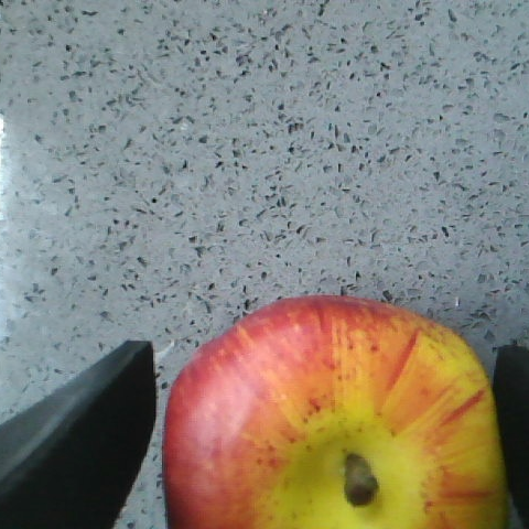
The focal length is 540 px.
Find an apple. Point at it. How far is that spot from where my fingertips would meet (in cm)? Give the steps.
Where the fingertips would meet: pixel (327, 382), depth ≈ 12.0 cm
Apple: pixel (337, 412), depth ≈ 8.8 cm
Forward = object depth − fingertip depth = 8.8 − 12.0 = -3.2 cm
Right of the fingertips ≈ 0.2 cm
Down from the fingertips ≈ -0.3 cm
Total distance = √(forward² + right² + down²) = √((-3.2)² + 0.2² + (-0.3)²) = 3.2 cm
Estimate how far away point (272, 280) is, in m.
0.151
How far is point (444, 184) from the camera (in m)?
0.159
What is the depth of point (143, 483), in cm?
14.3
